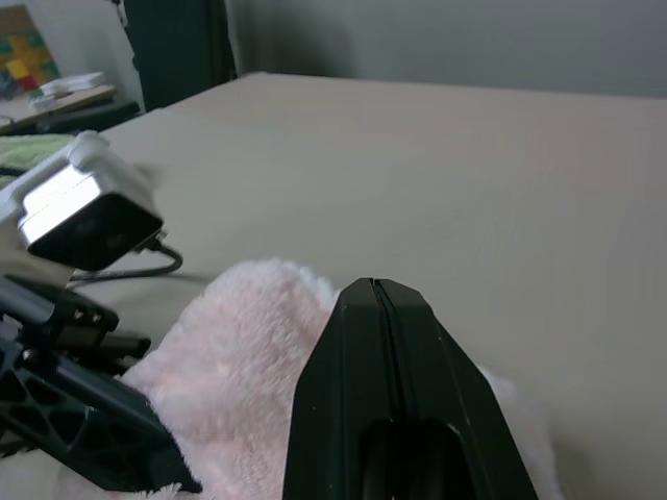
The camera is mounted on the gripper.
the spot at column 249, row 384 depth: 10.4 centimeters
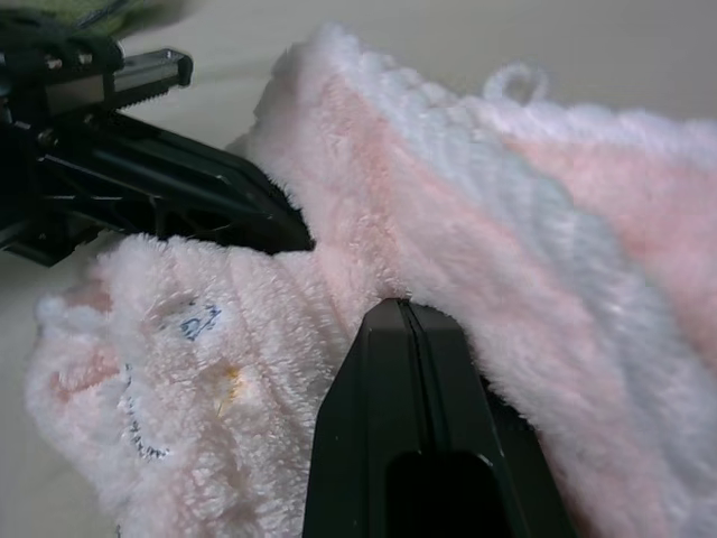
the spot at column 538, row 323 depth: 6.3 centimeters
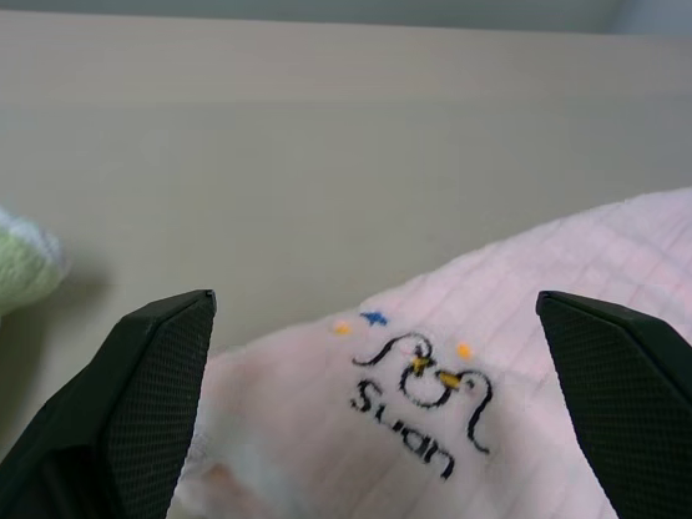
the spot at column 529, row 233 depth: 27.9 centimeters
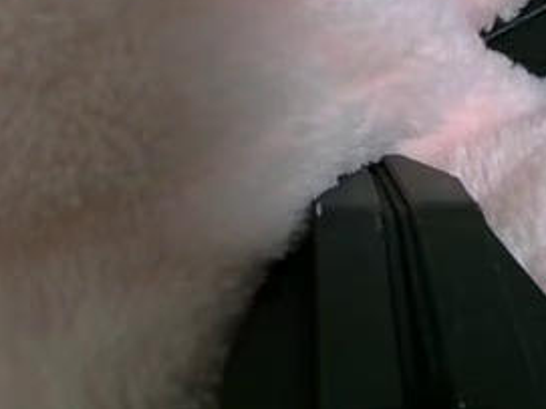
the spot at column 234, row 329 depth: 7.4 centimeters
